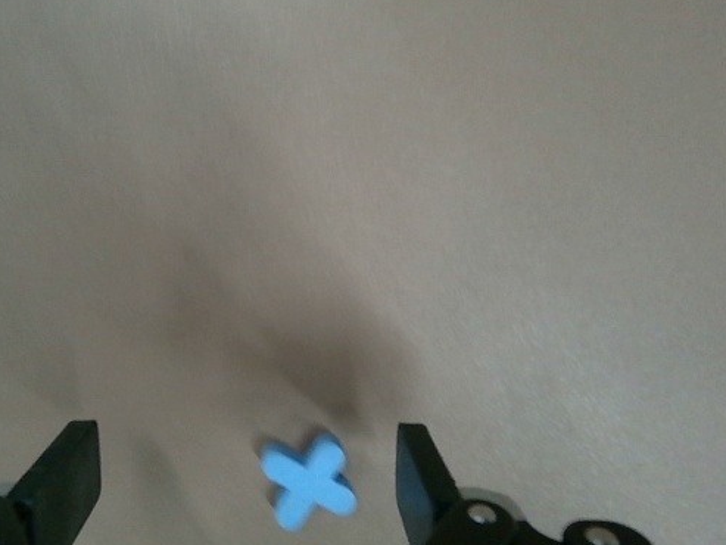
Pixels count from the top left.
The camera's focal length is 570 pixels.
(1) need to line up on the light blue x-shaped letter at column 308, row 482, how much each way
Round it.
Solution: Right by 2 cm; down by 1 cm
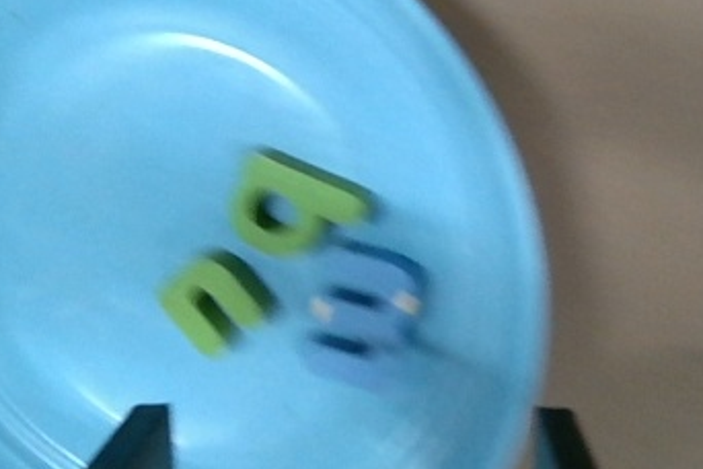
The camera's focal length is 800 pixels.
(2) need to line up on the blue plate at column 5, row 114, how much each way
Round it.
Solution: Left by 10 cm; up by 7 cm
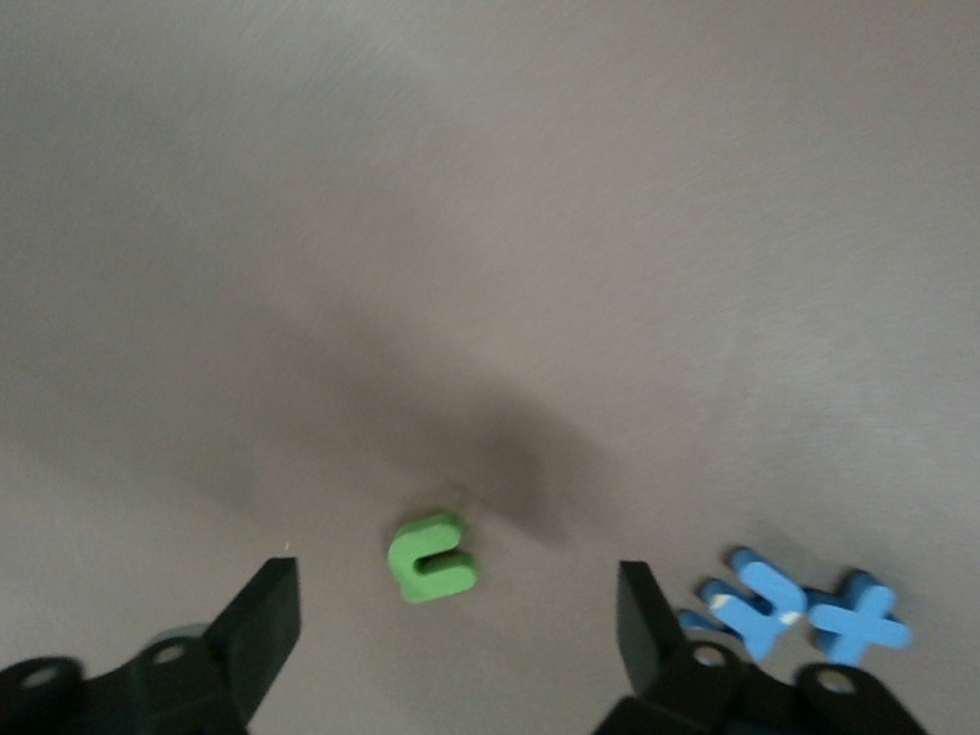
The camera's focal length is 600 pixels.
(3) need to line up on the small green letter at column 432, row 556, how much each way
Round it.
Solution: Left by 1 cm; up by 0 cm
